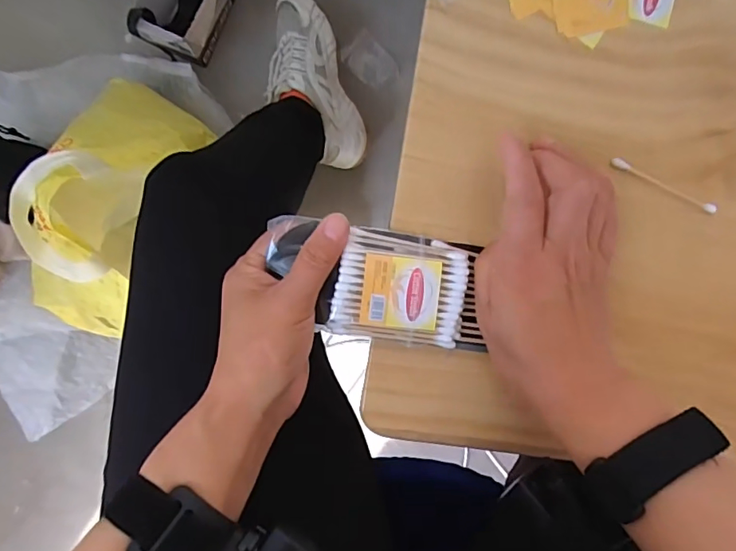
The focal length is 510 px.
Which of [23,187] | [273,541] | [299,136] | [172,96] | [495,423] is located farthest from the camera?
[172,96]

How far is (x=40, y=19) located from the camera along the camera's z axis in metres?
0.79

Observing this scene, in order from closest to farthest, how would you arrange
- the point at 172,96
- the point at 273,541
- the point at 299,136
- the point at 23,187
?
1. the point at 273,541
2. the point at 23,187
3. the point at 299,136
4. the point at 172,96

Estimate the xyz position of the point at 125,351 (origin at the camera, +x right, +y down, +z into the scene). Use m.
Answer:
(-0.169, 0.053, 0.351)

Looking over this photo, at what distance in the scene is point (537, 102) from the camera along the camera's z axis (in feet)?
0.97

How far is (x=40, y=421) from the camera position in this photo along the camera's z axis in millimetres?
766

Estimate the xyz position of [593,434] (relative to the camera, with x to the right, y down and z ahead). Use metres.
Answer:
(0.111, 0.078, 0.248)

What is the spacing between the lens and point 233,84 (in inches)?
33.15

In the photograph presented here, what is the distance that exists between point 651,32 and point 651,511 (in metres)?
0.27

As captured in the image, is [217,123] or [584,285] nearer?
[584,285]

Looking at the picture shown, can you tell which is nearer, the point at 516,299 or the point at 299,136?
the point at 516,299

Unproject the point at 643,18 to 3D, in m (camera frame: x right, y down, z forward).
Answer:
(0.164, -0.153, 0.301)

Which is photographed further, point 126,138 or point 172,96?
point 172,96

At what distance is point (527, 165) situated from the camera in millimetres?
263

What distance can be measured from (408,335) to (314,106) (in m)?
0.50

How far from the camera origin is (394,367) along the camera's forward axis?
0.964 ft

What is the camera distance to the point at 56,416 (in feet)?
2.54

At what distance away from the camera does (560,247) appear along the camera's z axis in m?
0.26

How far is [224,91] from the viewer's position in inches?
33.08

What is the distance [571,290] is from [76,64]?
0.80 m

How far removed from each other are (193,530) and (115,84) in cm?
63.4

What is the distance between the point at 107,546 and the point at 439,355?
187 mm

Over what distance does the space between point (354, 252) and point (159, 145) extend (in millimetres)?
351
